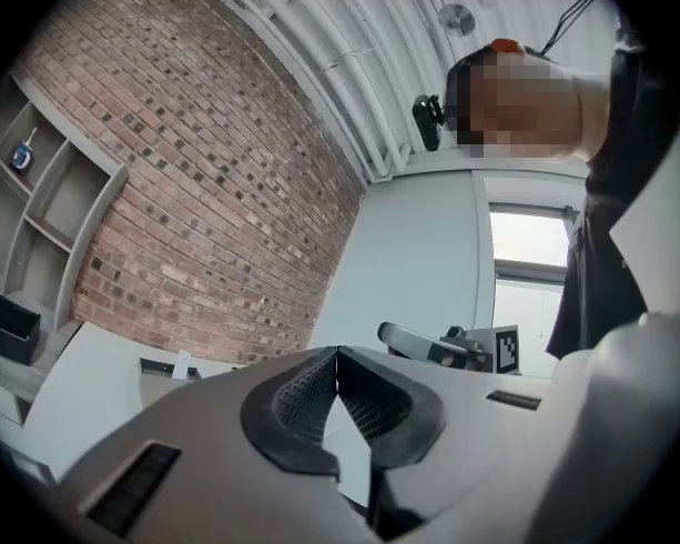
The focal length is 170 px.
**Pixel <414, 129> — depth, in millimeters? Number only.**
1192

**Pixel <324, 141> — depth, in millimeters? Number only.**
1110

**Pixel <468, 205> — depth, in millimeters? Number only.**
1174

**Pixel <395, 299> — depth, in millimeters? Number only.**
1139

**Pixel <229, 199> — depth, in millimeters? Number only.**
674

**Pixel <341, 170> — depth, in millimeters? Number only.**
1323

